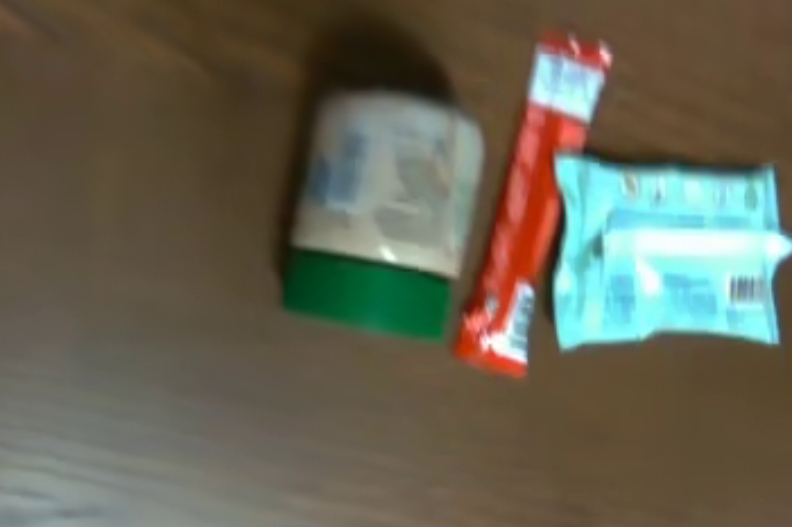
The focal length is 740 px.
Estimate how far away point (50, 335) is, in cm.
29.3
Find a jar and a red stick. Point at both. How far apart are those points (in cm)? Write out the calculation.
Jar: pixel (383, 216), depth ≈ 25.6 cm
Red stick: pixel (530, 204), depth ≈ 33.0 cm
Gap in the image plane ≈ 7.1 cm
Depth gap = 33.0 − 25.6 = 7.4 cm
Distance = √(gap in the image plane² + depth gap²) = √(7.1² + 7.4²) = 10.3 cm
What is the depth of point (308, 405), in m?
0.320
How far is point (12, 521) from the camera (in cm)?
29.2
